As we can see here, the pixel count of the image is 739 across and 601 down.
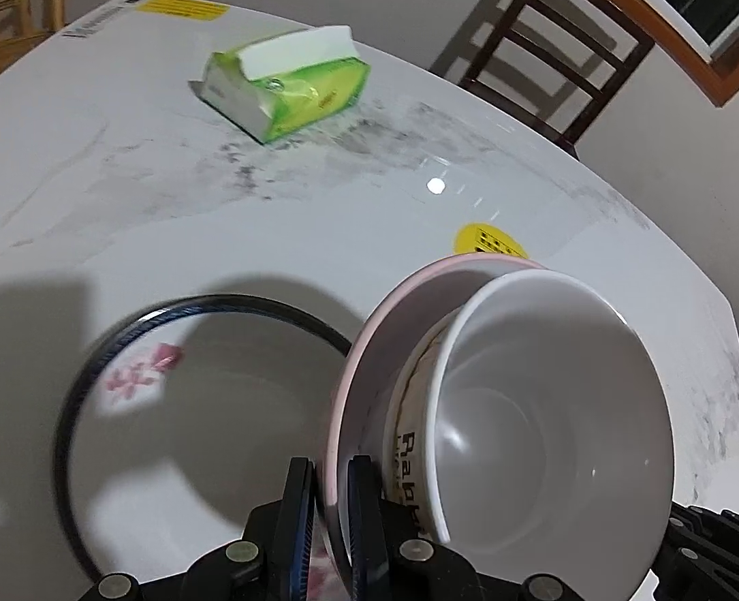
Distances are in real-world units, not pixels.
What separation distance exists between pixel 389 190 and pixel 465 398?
0.837ft

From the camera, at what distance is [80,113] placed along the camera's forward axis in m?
0.300

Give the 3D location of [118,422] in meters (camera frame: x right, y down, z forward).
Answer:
(-0.129, 0.059, 0.181)

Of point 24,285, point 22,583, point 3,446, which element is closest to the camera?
point 22,583

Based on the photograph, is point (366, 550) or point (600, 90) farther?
point (600, 90)

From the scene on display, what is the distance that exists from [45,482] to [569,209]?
0.594m

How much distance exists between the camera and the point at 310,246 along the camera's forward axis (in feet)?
1.016

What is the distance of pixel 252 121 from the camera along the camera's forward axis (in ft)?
1.099

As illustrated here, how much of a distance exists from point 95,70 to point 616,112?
124.7 centimetres

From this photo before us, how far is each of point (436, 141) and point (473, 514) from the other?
402 mm

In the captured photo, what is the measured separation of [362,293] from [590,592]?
24.0 cm

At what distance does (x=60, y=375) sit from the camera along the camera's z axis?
0.656 ft

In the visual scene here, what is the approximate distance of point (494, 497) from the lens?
0.149 meters

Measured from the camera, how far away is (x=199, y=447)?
20.9 cm

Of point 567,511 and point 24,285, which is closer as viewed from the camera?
point 567,511

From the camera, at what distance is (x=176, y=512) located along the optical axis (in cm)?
18.4

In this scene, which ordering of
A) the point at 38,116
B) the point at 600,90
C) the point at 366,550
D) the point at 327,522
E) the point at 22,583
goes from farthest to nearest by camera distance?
the point at 600,90, the point at 38,116, the point at 22,583, the point at 327,522, the point at 366,550

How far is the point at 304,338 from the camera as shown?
238mm

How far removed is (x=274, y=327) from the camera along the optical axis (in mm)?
231

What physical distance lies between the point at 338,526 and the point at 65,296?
0.238 meters

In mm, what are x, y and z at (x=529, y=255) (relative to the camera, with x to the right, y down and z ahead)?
(164, -49, 408)

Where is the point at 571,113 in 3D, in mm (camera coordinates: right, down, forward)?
(596, -570, 1054)

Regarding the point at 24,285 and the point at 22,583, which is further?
the point at 24,285
